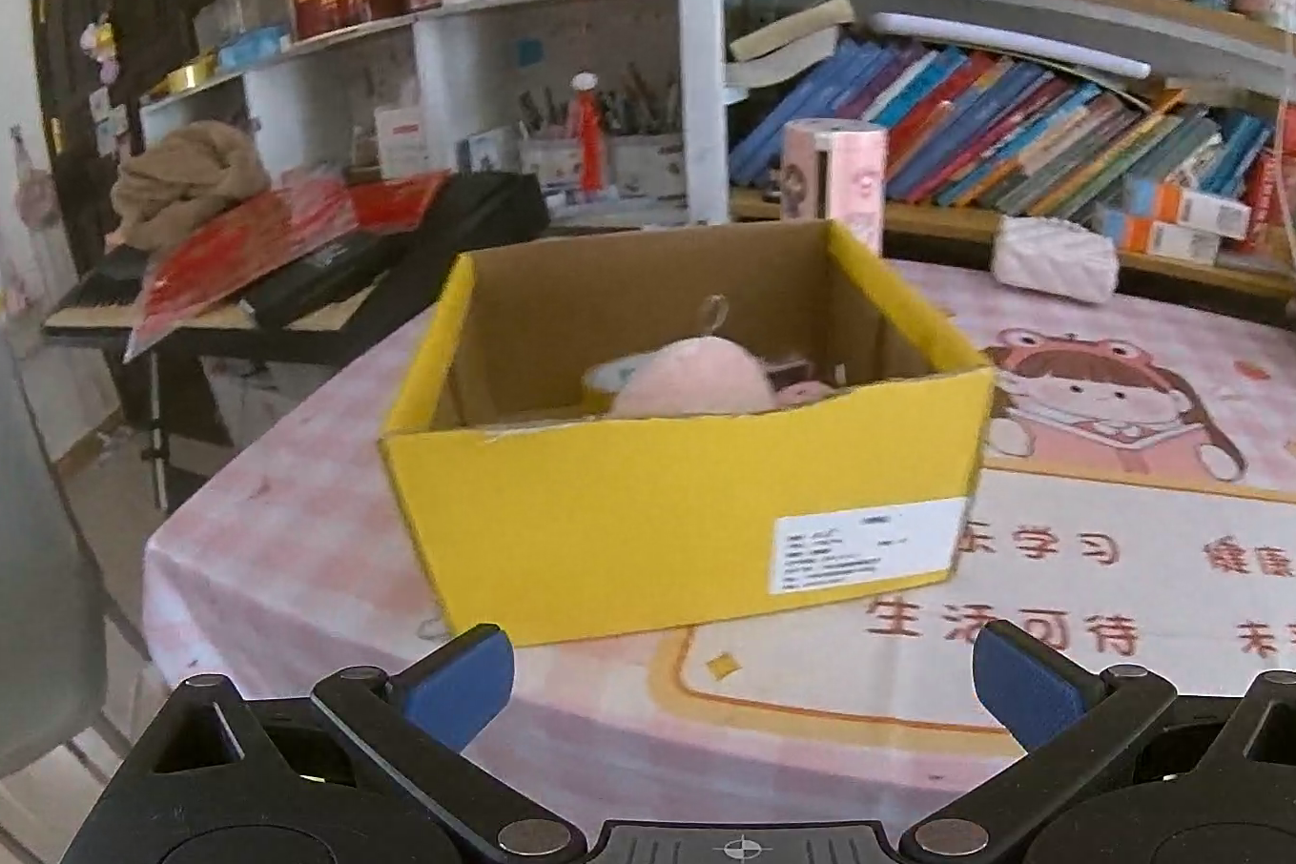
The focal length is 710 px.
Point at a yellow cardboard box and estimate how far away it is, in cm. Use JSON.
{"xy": [554, 524], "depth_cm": 26.8}
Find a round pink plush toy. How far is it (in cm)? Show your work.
Position in the image: (703, 373)
Opposite edges: (630, 379), (765, 373)
Apparent size = √((765 - 630)² + (379 - 373)²) = 135 px
Actual size ≈ 6.1 cm
Depth = focal length · actual size / apparent size = 710 · 6.1 / 135 = 32.1 cm
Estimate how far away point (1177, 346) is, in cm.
57.3
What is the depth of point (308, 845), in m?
0.05
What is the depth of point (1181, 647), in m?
0.29
